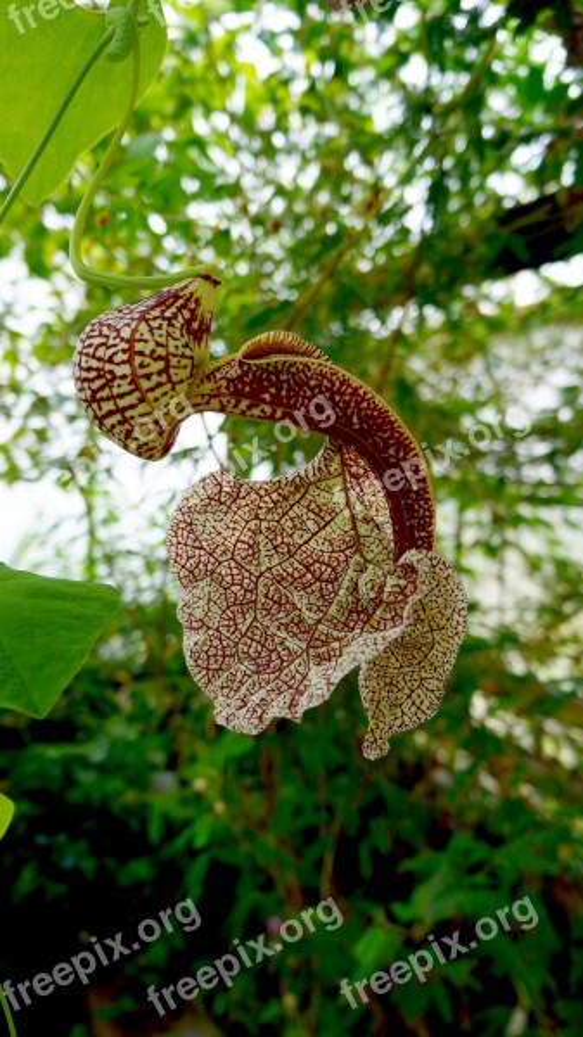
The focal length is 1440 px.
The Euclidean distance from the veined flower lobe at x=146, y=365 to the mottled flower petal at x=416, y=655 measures 8.1 centimeters.
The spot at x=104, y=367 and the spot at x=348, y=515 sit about 6.5 centimeters from each other.
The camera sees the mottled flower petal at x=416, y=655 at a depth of 29.3 centimeters.
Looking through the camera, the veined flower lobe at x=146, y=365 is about 27.1 centimeters away.
